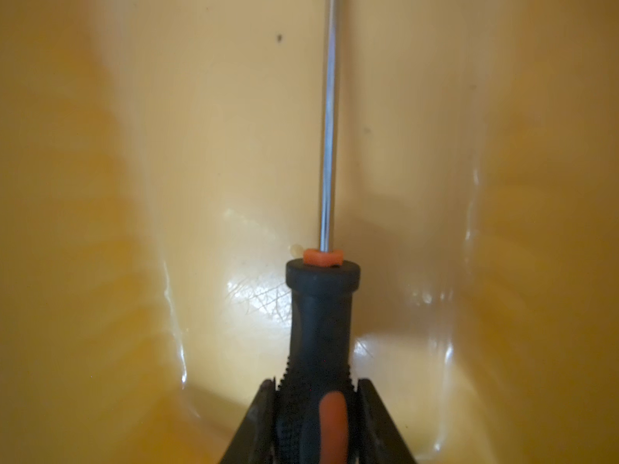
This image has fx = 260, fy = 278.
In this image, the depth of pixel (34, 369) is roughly 3.5 in.
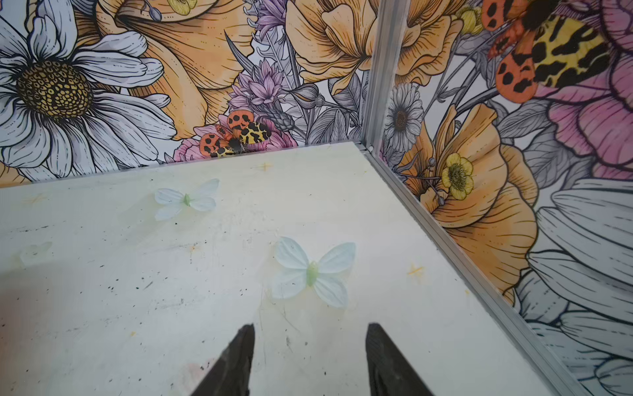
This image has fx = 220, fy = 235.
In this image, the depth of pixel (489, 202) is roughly 11.5 in.
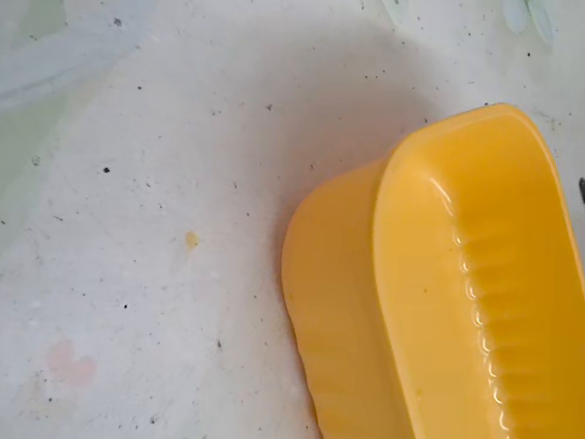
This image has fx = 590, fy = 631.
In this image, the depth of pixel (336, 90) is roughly 11.7 in.
